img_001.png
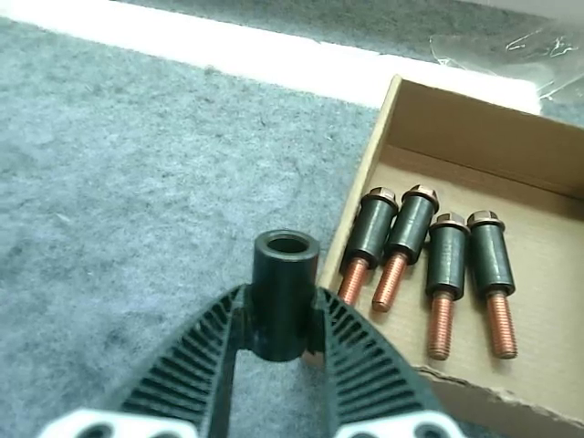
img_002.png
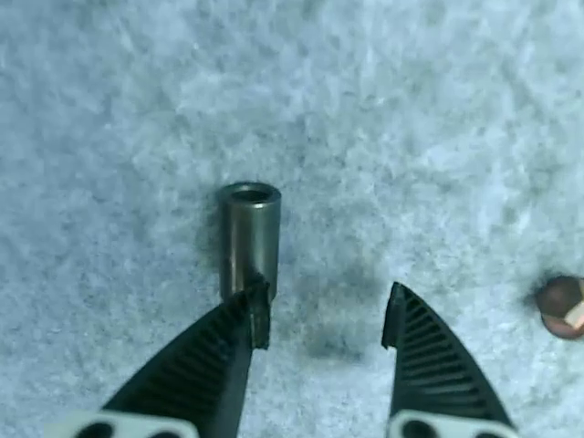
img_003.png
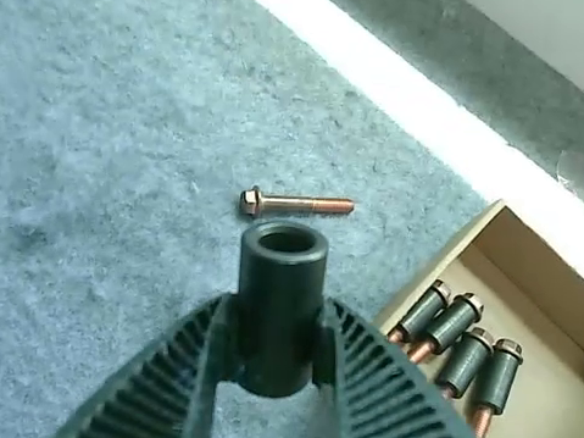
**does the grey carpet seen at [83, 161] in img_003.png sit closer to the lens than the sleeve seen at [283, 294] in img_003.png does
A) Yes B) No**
B

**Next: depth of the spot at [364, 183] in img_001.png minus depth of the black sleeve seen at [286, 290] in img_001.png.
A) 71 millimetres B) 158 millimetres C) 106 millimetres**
A

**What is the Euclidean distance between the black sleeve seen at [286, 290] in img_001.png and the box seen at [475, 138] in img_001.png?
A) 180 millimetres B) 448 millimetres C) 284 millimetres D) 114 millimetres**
A

